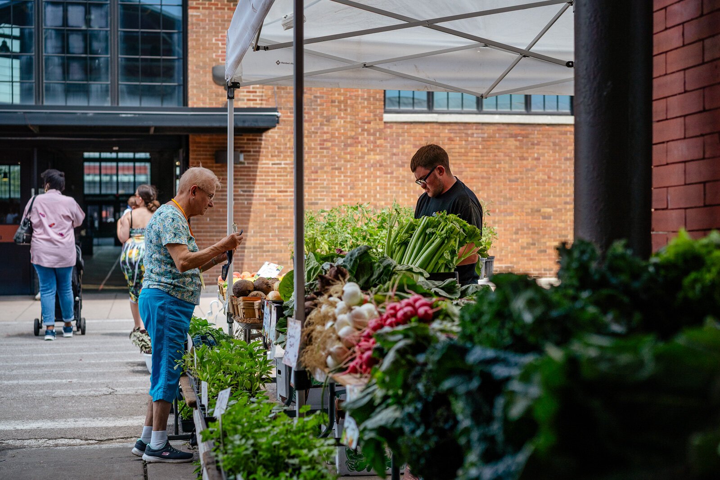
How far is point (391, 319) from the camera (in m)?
2.361
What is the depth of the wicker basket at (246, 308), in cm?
476.2
